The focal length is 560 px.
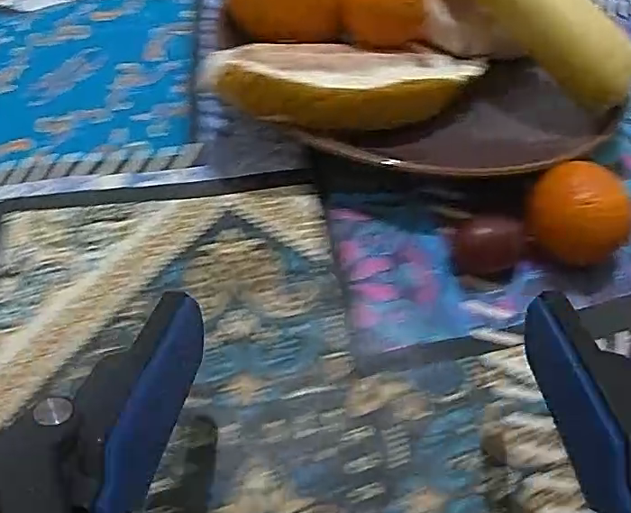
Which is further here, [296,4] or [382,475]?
[296,4]

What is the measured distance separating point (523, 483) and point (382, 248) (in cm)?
9.1

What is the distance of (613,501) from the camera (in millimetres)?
67

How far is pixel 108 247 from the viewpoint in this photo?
186 mm

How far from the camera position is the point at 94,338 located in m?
0.166

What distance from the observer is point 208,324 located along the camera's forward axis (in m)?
0.171

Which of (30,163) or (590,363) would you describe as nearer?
(590,363)

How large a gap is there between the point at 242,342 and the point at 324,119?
0.078 metres

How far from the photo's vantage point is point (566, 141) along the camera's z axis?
0.193 meters

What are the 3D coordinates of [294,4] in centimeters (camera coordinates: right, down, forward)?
(-1.0, -9.9, 20.4)

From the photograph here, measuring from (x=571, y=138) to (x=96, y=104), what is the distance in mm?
200

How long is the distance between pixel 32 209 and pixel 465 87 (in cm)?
18.7

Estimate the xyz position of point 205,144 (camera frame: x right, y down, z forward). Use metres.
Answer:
(-0.044, -0.043, 0.213)

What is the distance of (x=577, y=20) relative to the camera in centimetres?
18.1

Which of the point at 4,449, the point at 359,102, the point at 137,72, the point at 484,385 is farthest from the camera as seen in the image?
the point at 137,72

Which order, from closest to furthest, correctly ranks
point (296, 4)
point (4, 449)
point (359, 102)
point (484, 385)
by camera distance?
point (4, 449), point (484, 385), point (359, 102), point (296, 4)

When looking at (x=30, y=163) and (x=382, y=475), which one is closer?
(x=382, y=475)

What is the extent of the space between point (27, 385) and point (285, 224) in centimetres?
10.4

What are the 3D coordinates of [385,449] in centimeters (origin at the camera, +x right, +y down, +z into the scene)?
(1.8, 5.5, 14.9)

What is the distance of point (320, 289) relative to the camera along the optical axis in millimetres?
179

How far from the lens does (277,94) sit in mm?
175

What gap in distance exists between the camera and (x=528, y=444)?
0.484 ft

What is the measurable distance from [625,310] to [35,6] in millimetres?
410
